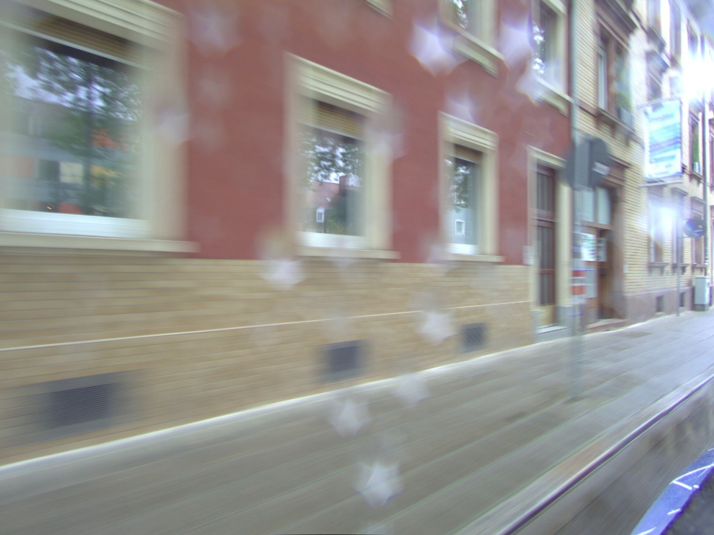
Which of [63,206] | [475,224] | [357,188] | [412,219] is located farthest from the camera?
[475,224]

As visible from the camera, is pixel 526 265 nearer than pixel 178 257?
No

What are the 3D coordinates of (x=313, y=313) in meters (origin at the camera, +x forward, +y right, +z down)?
(4.78, -0.48, 0.48)

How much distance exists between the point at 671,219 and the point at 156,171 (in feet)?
53.0

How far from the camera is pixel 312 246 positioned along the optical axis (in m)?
5.00

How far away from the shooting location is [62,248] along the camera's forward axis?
3099 millimetres

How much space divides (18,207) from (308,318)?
8.95ft

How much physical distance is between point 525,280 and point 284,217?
205 inches

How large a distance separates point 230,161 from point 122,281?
56.2 inches

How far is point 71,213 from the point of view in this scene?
341 centimetres

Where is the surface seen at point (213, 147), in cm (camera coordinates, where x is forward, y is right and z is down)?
(400, -133, -106)

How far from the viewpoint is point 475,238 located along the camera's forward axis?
24.2ft

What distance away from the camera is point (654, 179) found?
13.3 meters

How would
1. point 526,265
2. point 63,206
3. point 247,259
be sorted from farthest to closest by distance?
point 526,265 > point 247,259 > point 63,206

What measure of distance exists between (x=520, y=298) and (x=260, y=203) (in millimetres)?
5369

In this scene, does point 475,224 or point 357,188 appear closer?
point 357,188

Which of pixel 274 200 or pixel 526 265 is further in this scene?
pixel 526 265

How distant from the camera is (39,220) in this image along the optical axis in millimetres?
3228

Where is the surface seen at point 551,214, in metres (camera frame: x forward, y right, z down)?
(9.30, 3.97, -1.05)

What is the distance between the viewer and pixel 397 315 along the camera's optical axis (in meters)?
5.65

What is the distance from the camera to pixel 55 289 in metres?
3.13

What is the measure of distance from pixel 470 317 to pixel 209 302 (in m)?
4.17

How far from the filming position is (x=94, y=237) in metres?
3.47
